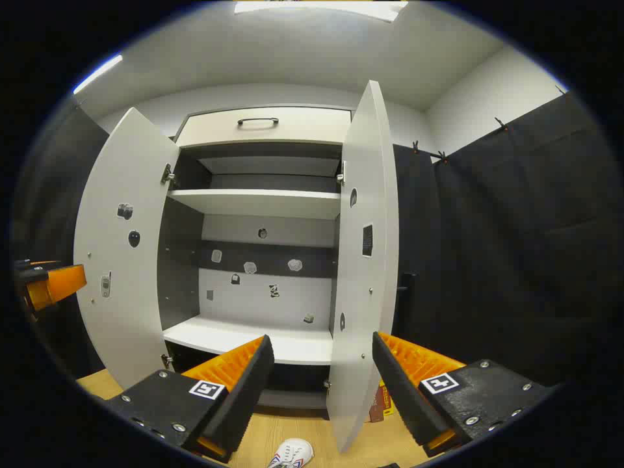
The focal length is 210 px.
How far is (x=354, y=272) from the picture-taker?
0.294m

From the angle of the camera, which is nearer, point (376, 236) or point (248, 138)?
point (376, 236)

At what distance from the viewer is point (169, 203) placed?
0.485 metres

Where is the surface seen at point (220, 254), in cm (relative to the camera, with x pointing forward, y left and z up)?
(70.0, 33.6, -8.3)

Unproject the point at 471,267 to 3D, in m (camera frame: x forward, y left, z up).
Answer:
(0.745, -0.745, -0.172)

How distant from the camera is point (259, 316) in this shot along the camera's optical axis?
67.2 cm

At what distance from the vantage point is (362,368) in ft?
0.651

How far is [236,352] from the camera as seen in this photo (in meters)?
0.107

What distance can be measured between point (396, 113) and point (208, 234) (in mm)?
2188

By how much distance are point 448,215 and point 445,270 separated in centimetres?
33.4

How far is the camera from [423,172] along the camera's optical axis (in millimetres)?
1003

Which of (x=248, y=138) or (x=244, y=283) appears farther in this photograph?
(x=244, y=283)

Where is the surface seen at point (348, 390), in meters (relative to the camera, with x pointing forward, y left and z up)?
(0.231, -0.054, -0.278)

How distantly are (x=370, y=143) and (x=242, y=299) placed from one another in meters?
0.675

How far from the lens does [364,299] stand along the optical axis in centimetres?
23.6

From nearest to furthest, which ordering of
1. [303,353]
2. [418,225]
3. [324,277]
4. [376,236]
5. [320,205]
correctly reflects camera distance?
[376,236] < [303,353] < [320,205] < [324,277] < [418,225]

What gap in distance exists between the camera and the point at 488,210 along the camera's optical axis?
68.7 centimetres

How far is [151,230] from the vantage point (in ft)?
1.327

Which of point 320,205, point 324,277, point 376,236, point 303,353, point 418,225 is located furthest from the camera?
point 418,225

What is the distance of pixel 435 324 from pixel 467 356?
0.278m

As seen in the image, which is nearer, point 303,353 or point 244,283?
point 303,353

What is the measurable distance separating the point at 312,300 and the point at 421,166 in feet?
3.289

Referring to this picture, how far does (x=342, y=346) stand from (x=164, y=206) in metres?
0.573
